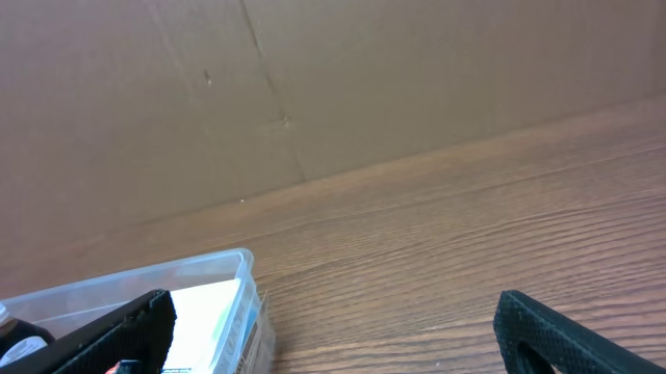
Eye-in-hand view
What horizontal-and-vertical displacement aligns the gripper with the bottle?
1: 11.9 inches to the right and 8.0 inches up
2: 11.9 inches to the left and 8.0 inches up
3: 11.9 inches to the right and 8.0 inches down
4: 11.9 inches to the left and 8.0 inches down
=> 4
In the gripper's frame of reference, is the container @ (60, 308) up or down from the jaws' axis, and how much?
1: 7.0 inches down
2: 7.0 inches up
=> 1
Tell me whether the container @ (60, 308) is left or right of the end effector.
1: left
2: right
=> 1
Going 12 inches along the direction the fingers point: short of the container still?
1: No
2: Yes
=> 1
